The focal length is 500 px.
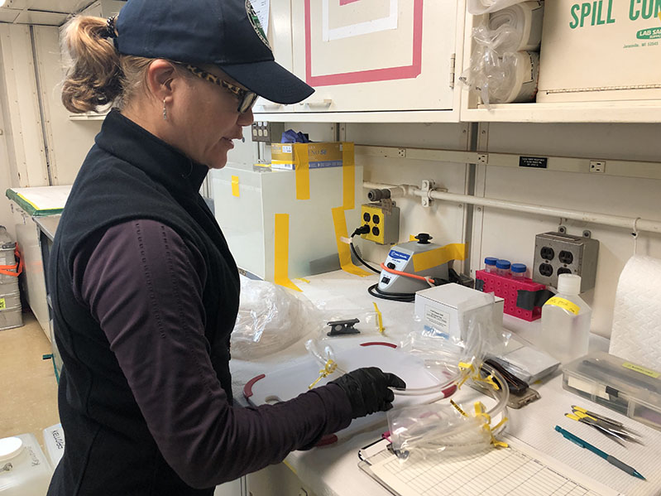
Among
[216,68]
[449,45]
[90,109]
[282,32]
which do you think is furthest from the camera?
[282,32]

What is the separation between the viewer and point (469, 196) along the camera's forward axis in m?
1.57

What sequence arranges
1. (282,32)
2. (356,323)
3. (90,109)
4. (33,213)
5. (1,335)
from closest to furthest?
(90,109)
(356,323)
(282,32)
(33,213)
(1,335)

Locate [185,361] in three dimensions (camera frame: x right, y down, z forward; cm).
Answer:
(-18, 14, 61)

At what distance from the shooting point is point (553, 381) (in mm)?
1077

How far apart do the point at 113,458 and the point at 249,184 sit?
1.14 meters

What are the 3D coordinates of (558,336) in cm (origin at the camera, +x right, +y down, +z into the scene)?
(53, 21, 117)

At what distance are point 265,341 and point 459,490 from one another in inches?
24.7

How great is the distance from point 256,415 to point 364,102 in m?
0.97

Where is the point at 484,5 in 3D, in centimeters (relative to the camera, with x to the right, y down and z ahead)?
(33, -51, 105)

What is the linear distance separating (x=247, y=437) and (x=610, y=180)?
3.59 feet

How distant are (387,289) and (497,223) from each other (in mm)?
398

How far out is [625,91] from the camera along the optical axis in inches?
37.5

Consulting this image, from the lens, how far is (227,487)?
3.84 feet

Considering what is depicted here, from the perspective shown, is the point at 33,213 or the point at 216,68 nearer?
the point at 216,68

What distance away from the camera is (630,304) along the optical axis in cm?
110

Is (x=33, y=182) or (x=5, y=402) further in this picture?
(x=33, y=182)

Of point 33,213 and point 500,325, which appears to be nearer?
point 500,325

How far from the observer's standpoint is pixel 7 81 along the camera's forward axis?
360 centimetres

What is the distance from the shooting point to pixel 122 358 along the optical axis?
607 mm

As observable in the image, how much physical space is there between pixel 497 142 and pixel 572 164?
255 mm

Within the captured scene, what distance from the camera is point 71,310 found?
687mm

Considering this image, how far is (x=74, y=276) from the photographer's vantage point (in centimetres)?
65
